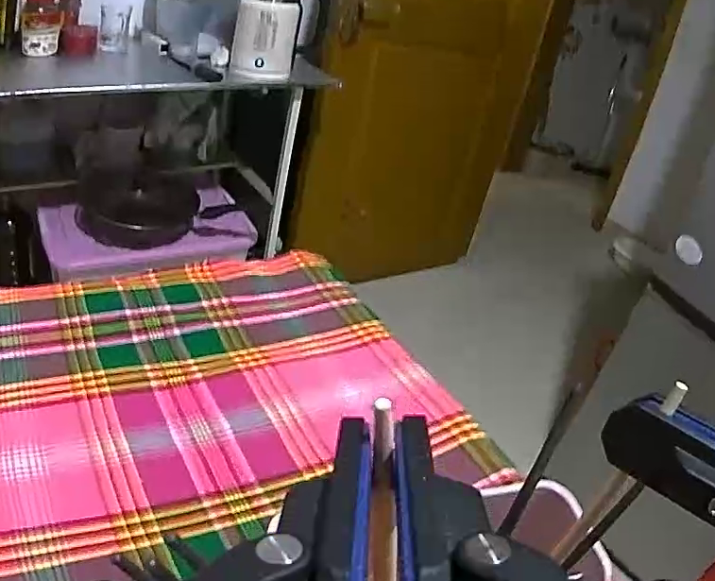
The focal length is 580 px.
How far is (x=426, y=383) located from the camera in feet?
1.70

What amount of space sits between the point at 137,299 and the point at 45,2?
1115mm

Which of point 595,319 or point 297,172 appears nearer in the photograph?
point 297,172

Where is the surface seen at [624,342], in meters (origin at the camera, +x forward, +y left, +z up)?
(1.113, -0.552, -0.109)

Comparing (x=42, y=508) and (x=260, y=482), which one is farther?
(x=260, y=482)

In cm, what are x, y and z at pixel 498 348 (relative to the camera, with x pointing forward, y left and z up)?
(185.3, -45.7, -18.8)

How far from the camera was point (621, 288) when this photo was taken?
95.80 inches

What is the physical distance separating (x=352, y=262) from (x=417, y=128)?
1.550 ft

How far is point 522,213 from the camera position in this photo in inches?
113.48

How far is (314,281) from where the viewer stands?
0.64 meters

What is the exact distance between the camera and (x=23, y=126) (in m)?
1.25

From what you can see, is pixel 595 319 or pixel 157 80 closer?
pixel 157 80

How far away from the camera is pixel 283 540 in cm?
8.2

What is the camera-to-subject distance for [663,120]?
99.19 inches

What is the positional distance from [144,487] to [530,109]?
10.765 feet

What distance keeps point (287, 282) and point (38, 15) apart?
1111mm

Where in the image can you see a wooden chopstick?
(383, 580)

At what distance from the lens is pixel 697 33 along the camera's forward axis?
7.327 ft
